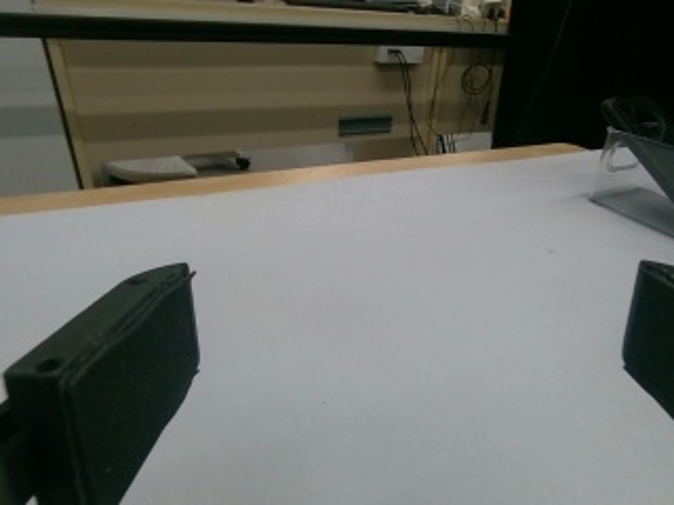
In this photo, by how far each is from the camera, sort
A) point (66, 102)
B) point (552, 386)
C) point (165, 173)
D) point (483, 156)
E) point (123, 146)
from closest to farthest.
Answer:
point (552, 386) < point (483, 156) < point (66, 102) < point (123, 146) < point (165, 173)

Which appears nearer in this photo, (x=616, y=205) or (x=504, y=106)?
(x=616, y=205)

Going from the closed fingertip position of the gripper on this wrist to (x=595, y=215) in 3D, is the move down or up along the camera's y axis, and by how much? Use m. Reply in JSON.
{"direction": "up", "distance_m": 0.041}

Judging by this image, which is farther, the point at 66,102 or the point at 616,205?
the point at 66,102

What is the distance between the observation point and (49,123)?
1.219 metres

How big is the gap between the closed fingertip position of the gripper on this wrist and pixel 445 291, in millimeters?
190

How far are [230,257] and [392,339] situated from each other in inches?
5.21

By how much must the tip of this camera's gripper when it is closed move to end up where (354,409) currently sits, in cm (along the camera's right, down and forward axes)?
(-0.8, 6.4, 9.4)

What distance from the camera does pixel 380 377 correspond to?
223 millimetres

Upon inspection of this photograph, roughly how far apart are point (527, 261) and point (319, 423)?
212 mm

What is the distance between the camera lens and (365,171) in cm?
53.7

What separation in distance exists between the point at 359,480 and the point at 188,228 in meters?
0.240

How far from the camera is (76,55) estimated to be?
118.8 cm

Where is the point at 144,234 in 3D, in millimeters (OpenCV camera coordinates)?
(-140, -13, 340)

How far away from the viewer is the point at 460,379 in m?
0.224

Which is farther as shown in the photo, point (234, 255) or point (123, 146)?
point (123, 146)

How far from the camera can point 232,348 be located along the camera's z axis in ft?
0.782

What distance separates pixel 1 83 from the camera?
1.137m

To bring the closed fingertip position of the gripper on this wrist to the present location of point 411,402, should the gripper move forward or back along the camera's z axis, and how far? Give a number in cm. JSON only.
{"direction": "forward", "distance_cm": 9.7}

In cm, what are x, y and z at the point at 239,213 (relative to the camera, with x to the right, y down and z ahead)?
(-8.0, -3.2, 38.0)

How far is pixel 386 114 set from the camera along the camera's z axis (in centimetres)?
162.7

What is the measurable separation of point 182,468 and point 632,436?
19.2cm

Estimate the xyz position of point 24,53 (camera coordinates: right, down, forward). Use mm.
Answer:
(-754, -481, 1131)

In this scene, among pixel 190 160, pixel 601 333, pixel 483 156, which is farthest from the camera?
pixel 190 160

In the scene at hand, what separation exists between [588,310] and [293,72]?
1331 mm

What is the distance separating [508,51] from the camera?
1408 mm

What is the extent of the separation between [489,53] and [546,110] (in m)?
0.415
